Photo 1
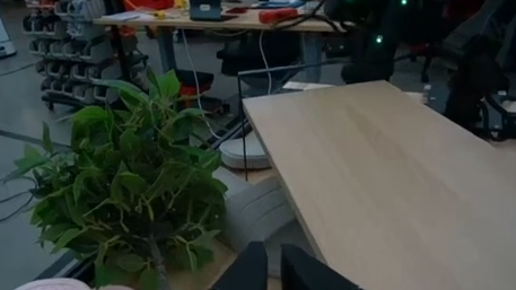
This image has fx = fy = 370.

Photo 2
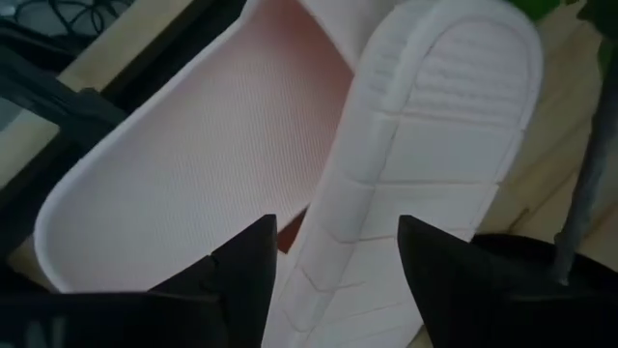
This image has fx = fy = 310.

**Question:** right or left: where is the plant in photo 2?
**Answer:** right

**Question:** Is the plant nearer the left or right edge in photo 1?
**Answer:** left

